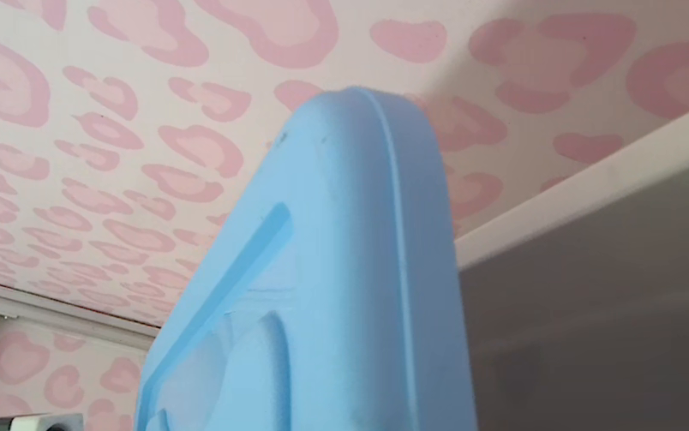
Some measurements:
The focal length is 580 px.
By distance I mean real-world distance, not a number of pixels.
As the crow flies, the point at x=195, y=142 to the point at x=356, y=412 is 356 mm.
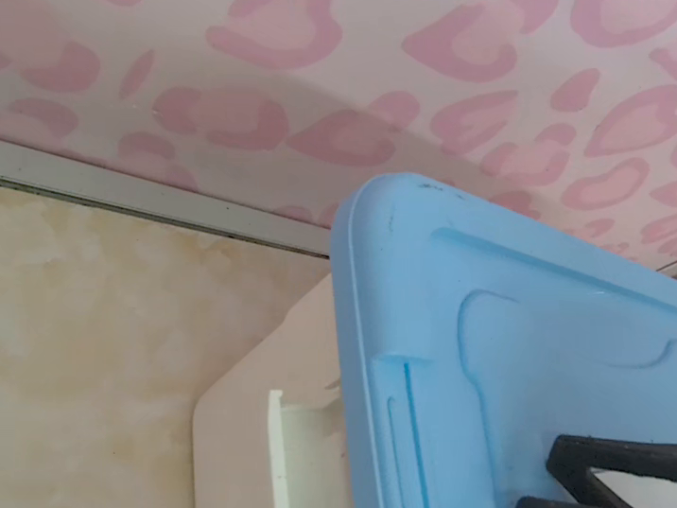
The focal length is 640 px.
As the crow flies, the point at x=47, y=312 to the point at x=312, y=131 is 173 mm.
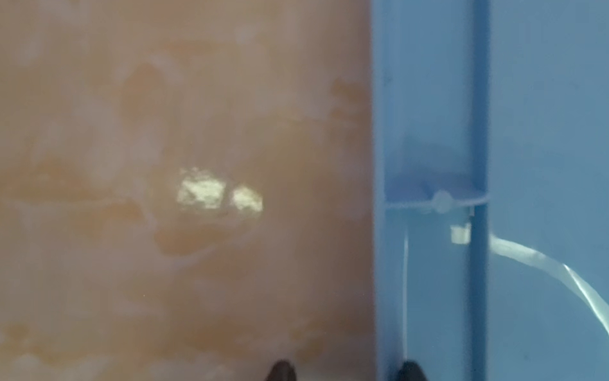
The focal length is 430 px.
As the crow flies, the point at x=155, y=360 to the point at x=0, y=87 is 64 mm.
